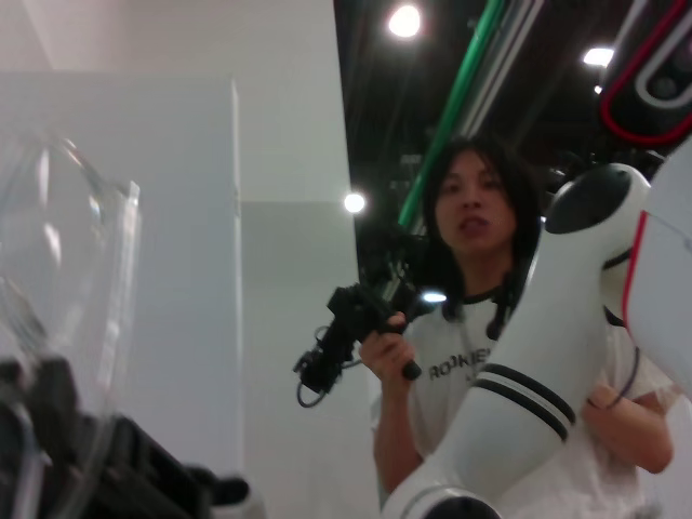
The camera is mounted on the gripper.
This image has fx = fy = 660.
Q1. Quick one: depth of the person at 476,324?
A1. Around 117.2 cm

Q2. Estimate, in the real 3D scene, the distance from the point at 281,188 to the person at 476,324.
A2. Around 99.0 cm

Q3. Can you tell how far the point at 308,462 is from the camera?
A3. Around 163.8 cm

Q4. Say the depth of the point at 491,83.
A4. Around 306.6 cm

